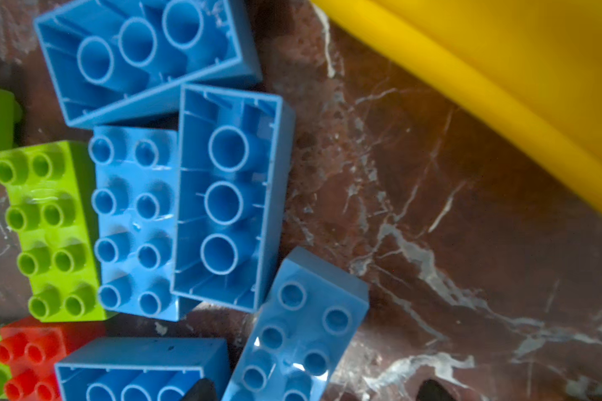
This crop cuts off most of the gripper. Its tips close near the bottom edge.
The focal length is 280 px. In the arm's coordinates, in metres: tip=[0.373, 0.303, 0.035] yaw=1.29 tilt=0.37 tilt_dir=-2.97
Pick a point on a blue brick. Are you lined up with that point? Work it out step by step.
Blue brick: pixel (316, 305)
Spot straight below the gripper: (316, 386)
Offset right in the image ~ 0.000 m
Offset up in the image ~ 0.027 m
Image right, in the arm's axes = (cos(yaw), sin(yaw)) = (cos(1.29), sin(1.29)) = (0.277, 0.961)
Image up, in the arm's axes = (-sin(yaw), cos(yaw)) = (-0.961, 0.277)
Move = offset right * image right + offset up * image up = 0.000 * (0.277, 0.961) + 0.027 * (-0.961, 0.277) = (-0.026, 0.007) m
New position = tip + move = (0.373, 0.303) + (-0.026, 0.007) = (0.347, 0.310) m
Length of the move = sqrt((-0.026)**2 + 0.007**2) = 0.027 m
Lined up (within 0.02 m)? 0.027 >= 0.02, so no
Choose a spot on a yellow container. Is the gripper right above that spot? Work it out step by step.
Yellow container: pixel (585, 62)
Spot straight below the gripper: (316, 386)
Offset right in the image ~ 0.055 m
Offset up in the image ~ 0.086 m
Image right, in the arm's axes = (cos(yaw), sin(yaw)) = (cos(1.29), sin(1.29)) = (0.277, 0.961)
Image up, in the arm's axes = (-sin(yaw), cos(yaw)) = (-0.961, 0.277)
Move = offset right * image right + offset up * image up = 0.055 * (0.277, 0.961) + 0.086 * (-0.961, 0.277) = (-0.067, 0.077) m
New position = tip + move = (0.373, 0.303) + (-0.067, 0.077) = (0.306, 0.380) m
Length of the move = sqrt((-0.067)**2 + 0.077**2) = 0.102 m
Lined up (within 0.02 m)? 0.102 >= 0.02, so no
